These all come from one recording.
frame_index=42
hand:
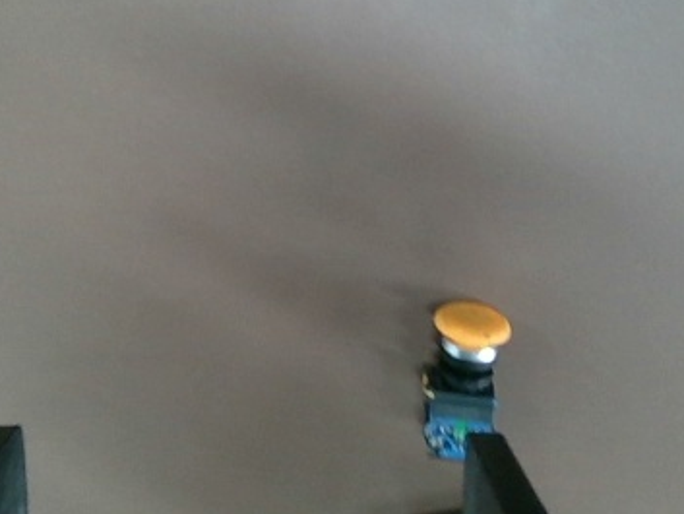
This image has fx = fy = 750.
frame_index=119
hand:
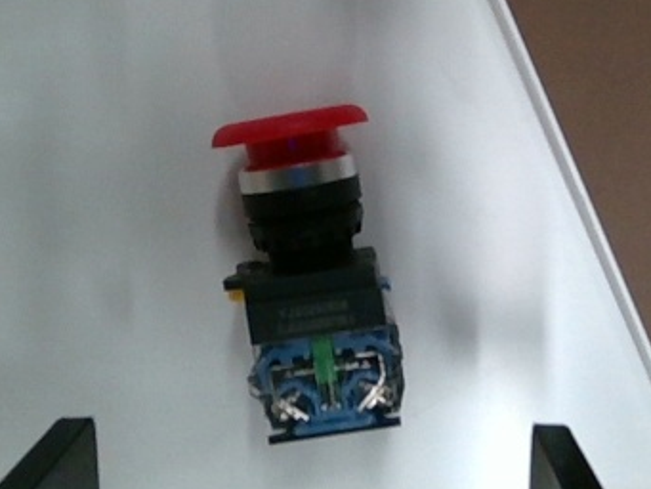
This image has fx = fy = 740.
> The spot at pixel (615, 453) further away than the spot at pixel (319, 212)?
Yep.
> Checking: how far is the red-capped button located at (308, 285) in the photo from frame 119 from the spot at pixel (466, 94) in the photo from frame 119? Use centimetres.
7.1 cm.
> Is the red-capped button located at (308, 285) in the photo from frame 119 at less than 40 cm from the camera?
Yep.
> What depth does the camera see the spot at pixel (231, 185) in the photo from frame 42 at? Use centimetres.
40.7 cm.
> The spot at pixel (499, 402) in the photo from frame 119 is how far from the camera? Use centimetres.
21.6 cm.
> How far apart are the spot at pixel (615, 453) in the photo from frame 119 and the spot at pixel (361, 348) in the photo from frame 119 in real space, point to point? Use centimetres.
8.8 cm.
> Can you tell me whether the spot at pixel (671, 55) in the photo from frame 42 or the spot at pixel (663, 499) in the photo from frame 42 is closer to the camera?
The spot at pixel (671, 55) in the photo from frame 42.
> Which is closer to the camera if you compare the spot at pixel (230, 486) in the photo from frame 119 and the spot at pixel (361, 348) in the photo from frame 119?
The spot at pixel (361, 348) in the photo from frame 119.
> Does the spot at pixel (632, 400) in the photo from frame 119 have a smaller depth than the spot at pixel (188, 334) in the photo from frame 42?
Yep.
